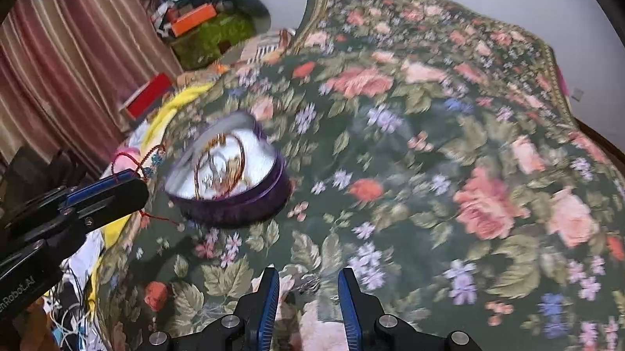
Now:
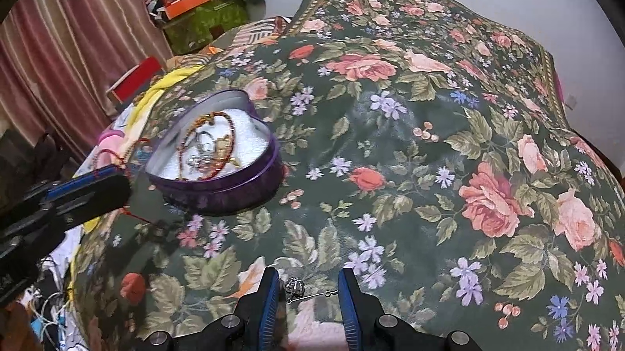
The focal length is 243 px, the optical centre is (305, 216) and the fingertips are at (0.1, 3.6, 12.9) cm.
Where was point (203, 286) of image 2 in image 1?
[221, 293]
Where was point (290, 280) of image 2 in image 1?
[297, 284]
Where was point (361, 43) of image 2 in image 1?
[359, 59]
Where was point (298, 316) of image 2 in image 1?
[303, 316]
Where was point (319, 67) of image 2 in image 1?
[320, 86]
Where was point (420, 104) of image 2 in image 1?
[414, 115]
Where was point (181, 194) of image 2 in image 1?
[197, 210]
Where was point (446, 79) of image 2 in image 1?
[440, 87]
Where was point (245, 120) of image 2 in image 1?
[253, 140]
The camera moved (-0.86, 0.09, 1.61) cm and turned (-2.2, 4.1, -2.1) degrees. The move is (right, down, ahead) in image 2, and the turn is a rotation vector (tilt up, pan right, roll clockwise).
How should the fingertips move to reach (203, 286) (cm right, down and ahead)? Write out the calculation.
In image 1: (221, 293)
Lens distortion: small
Without the rotation = (221, 293) rotated by (2.2, -4.1, 2.1) degrees = (199, 281)
Parallax in y = 281 - 286 = -5 px, too small to triangulate
Estimated depth ≈ 13.4 cm
Right of the camera ≈ -6.2 cm
Down from the camera ≈ 4.3 cm
Offset = (right, down, depth) - fingertips = (-6.2, 4.3, 13.4) - (0.1, 3.6, 12.9) = (-6.3, 0.7, 0.5) cm
Would the fingertips close on that exact spot? no
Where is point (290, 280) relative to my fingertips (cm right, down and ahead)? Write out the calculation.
In image 1: (297, 284)
Lens distortion: small
Without the rotation = (297, 284) rotated by (2.2, -4.1, 2.1) degrees = (277, 274)
Parallax in x = 277 - 290 = -13 px
Pixels from centre = 277 - 305 = -28 px
Depth = (focal length × move right - pixels from centre × move ahead) / parallax = (243 × (-0.86) - (-28) × 1.61) / (-13) = (-208.98 - (-45.08)) / (-13) = -163.9 / (-13) = 12.6 cm
Right of the camera = (x - centre x) × depth / focal length = (290 - 305) × 12.6 / 243 = -0.8 cm
Down from the camera = (y - centre y) × depth / focal length = (280 - 216) × 12.6 / 243 = 3.3 cm
Offset = (right, down, depth) - fingertips = (-0.8, 3.3, 12.6) - (0.1, 3.6, 12.9) = (-0.9, -0.3, -0.3) cm
Would the fingertips close on that exact spot? yes
